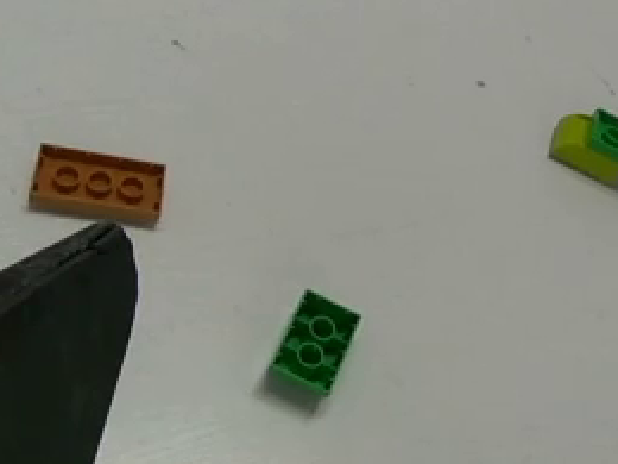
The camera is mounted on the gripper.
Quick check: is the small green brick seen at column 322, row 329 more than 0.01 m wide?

Yes.

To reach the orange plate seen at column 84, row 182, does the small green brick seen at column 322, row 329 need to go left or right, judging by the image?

Left.

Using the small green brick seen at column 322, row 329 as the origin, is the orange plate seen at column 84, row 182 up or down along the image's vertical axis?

Up.

